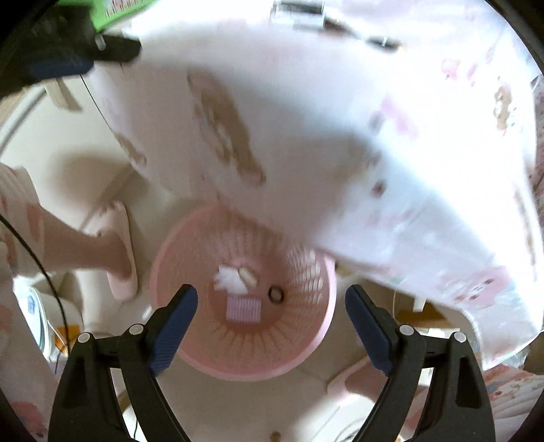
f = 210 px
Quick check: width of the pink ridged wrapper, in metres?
around 0.073 m
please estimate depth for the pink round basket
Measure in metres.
around 0.213 m
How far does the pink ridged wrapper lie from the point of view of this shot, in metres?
around 0.413 m
